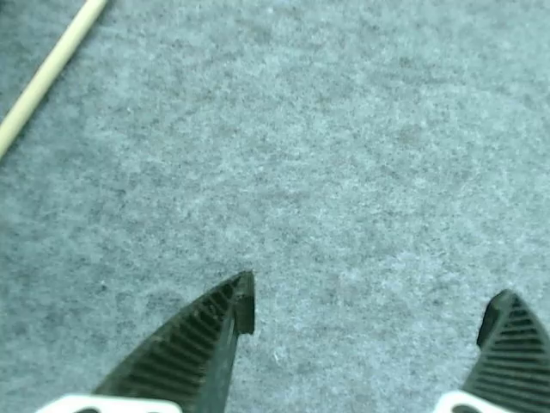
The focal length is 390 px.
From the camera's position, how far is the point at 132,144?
15.3 centimetres

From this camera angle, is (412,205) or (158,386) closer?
(158,386)

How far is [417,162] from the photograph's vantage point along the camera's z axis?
0.535ft

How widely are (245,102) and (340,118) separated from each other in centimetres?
4.0

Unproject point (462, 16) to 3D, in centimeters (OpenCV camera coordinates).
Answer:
(8.3, -8.7, 17.9)

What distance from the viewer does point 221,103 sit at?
16.0cm

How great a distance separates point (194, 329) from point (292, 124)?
0.093 m

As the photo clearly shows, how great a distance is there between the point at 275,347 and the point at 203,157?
78mm

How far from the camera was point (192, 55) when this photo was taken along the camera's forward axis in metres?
0.162

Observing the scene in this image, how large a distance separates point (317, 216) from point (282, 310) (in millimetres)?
39

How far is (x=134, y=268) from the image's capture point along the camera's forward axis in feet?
0.473

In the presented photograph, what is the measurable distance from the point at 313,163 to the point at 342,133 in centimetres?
1.8

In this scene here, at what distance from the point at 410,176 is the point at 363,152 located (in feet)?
0.072

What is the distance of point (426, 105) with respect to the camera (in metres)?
0.169

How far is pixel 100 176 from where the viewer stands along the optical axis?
0.490 ft

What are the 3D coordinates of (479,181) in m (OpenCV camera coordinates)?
(0.083, -0.011, 0.164)

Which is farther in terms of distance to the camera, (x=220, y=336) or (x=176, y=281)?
(x=176, y=281)

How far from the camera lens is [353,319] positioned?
14.9cm

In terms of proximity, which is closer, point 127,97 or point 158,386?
point 158,386

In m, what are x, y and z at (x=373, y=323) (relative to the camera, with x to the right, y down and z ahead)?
(0.035, 0.044, 0.149)

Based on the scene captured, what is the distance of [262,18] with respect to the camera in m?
0.169
